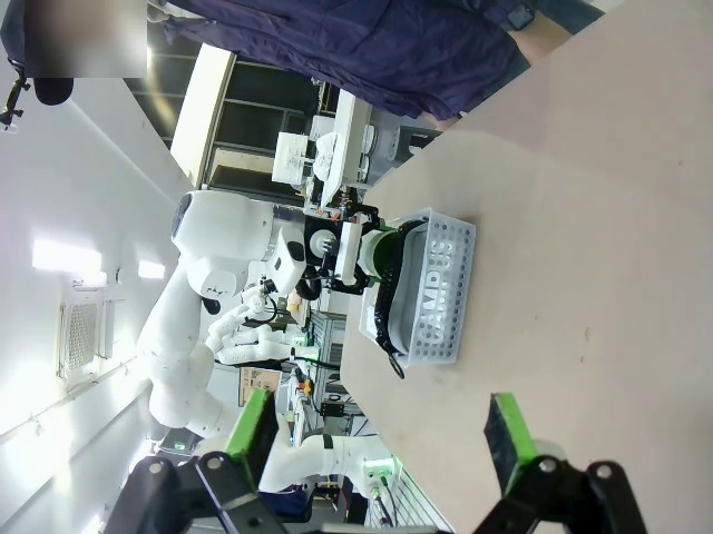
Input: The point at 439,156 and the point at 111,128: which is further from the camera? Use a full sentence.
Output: For the point at 439,156 versus the point at 111,128, the deeper object is the point at 111,128.
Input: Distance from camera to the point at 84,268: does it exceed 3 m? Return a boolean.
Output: false
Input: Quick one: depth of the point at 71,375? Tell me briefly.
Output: The camera depth at the point at 71,375 is 2.2 m.
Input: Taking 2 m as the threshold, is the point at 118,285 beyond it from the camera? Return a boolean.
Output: true
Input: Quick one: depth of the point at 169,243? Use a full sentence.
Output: Along the camera's viewing axis, the point at 169,243 is 4.1 m out.
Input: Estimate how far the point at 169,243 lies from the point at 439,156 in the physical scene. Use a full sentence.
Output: The real-world distance between the point at 439,156 and the point at 169,243 is approximately 4.0 m.
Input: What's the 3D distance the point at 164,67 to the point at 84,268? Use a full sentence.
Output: The straight-line distance between the point at 164,67 and the point at 84,268 is 3.1 m.
